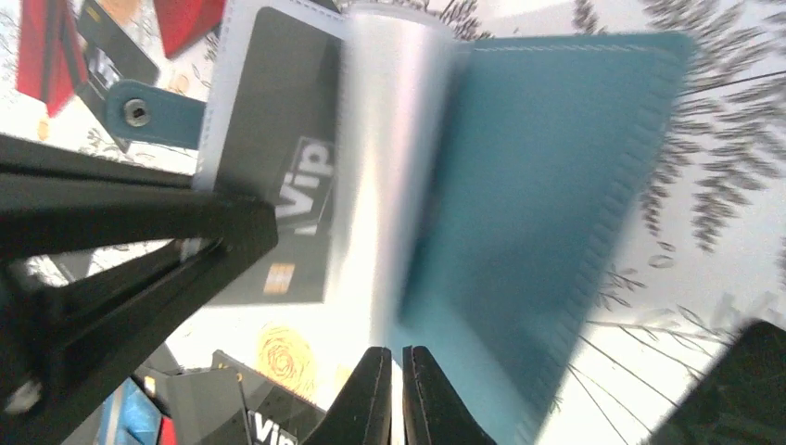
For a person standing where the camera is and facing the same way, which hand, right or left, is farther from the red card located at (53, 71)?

right

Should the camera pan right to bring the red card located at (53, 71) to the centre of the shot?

no

